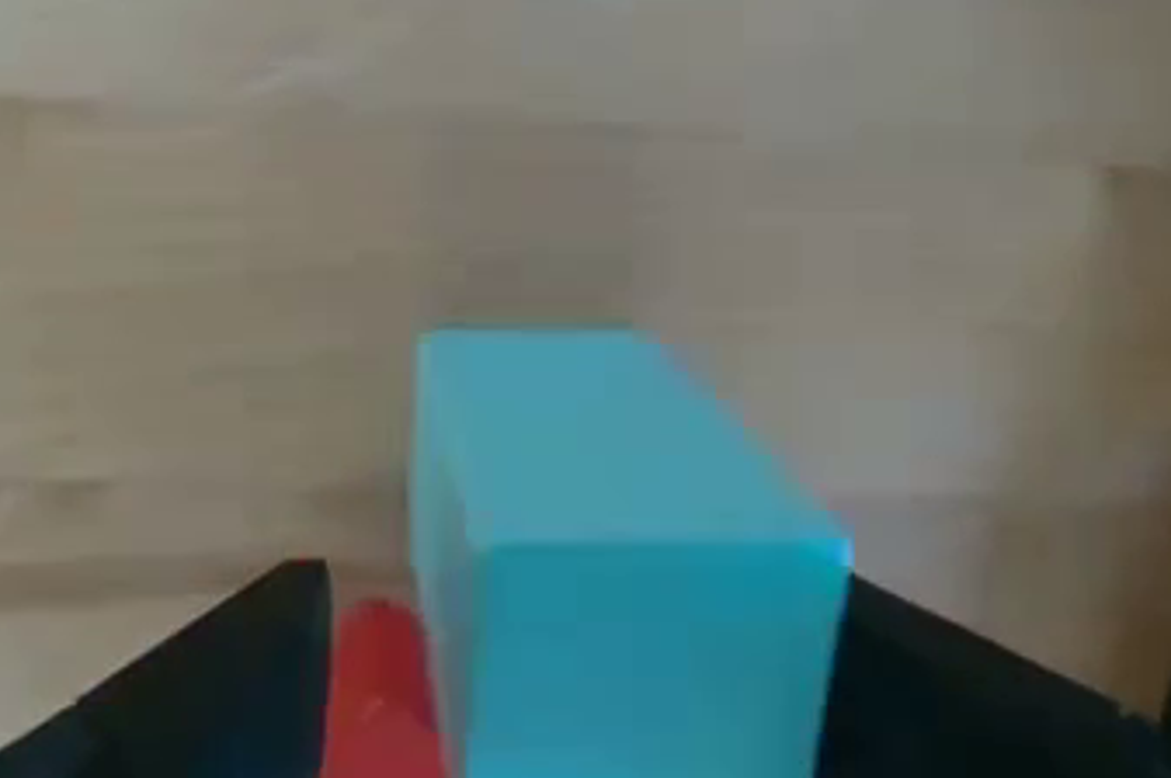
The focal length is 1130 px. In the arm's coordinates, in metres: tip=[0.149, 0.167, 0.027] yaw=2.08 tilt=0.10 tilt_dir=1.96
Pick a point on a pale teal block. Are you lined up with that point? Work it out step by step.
Pale teal block: at (630, 564)
Spot straight below the gripper: (567, 593)
Offset right in the image ~ 0.000 m
Offset up in the image ~ 0.016 m
Image right, in the arm's axes = (cos(yaw), sin(yaw)) = (cos(2.08), sin(2.08)) = (-0.487, 0.873)
Image up, in the arm's axes = (-sin(yaw), cos(yaw)) = (-0.873, -0.487)
Move = offset right * image right + offset up * image up = 0.000 * (-0.487, 0.873) + 0.016 * (-0.873, -0.487) = (-0.014, -0.008) m
New position = tip + move = (0.149, 0.167) + (-0.014, -0.008) = (0.135, 0.159) m
Length of the move = sqrt((-0.014)**2 + (-0.008)**2) = 0.016 m
Lined up (within 0.02 m)? 0.016 < 0.02, so yes
